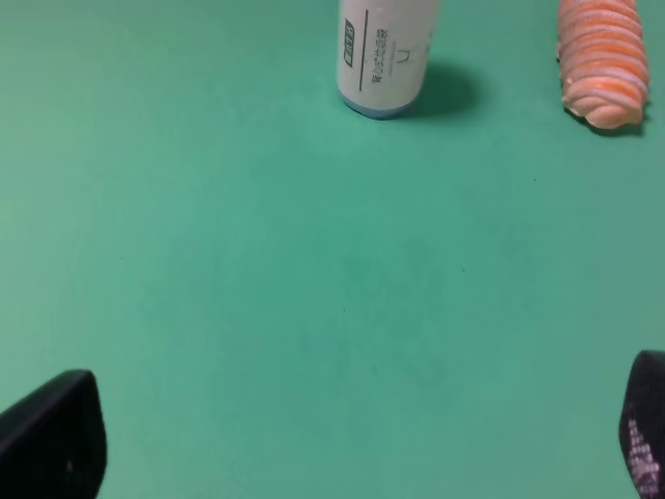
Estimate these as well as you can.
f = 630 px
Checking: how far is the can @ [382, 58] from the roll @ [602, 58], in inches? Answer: 6.6 inches
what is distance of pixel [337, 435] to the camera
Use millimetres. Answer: 344 millimetres
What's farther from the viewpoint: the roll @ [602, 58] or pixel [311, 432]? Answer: the roll @ [602, 58]
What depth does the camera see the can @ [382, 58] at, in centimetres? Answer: 42.3 centimetres
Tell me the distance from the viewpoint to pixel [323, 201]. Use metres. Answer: 0.427 metres
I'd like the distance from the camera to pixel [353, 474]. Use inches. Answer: 13.1 inches
